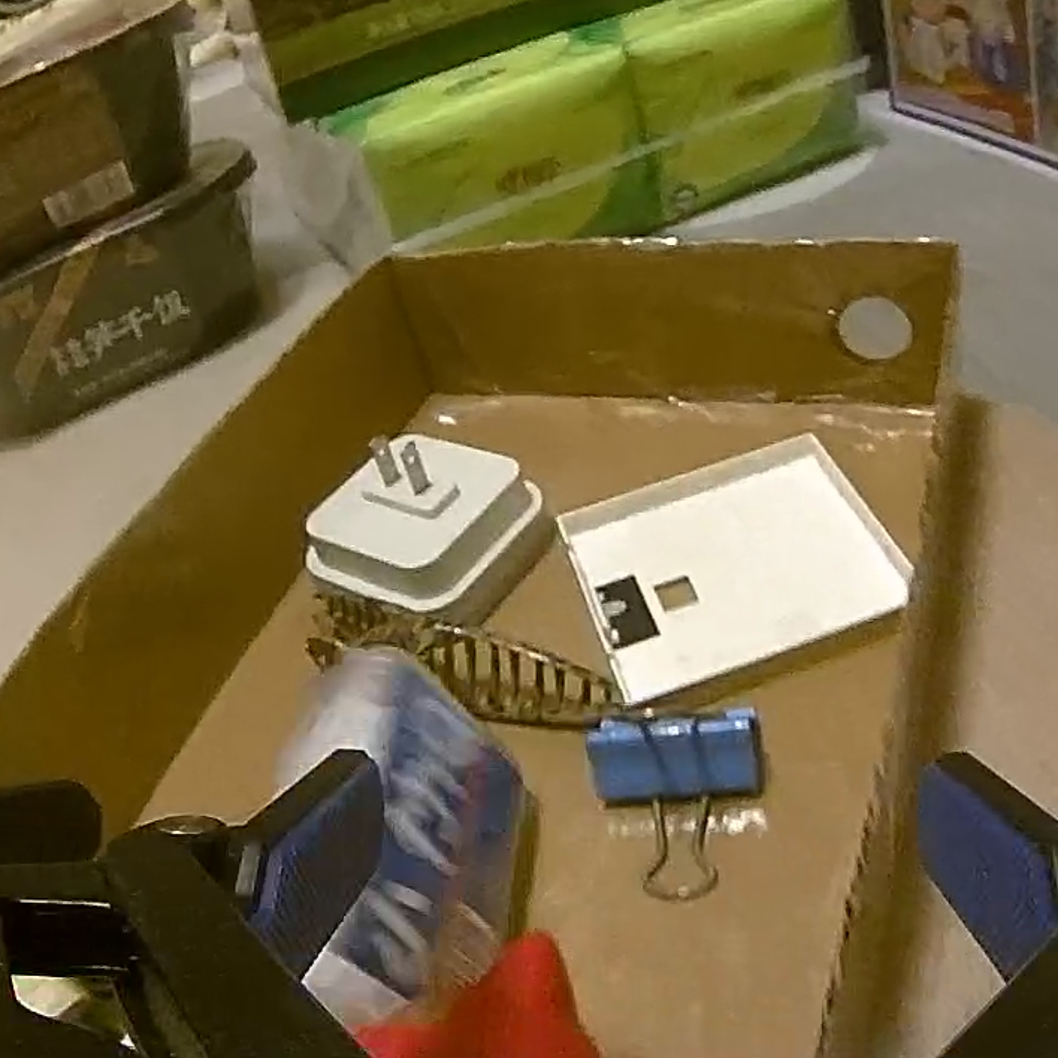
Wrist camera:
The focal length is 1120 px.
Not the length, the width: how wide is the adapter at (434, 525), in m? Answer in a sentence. A grasp on the adapter at (434, 525) requires a jaw opening of about 0.069 m.
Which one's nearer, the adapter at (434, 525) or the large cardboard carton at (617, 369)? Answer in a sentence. Weighing the adapter at (434, 525) against the large cardboard carton at (617, 369) for camera distance, the nearer is the adapter.
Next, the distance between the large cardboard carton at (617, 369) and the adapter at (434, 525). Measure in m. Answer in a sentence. In the real scene, the large cardboard carton at (617, 369) and the adapter at (434, 525) are separated by 0.107 m, point to point.
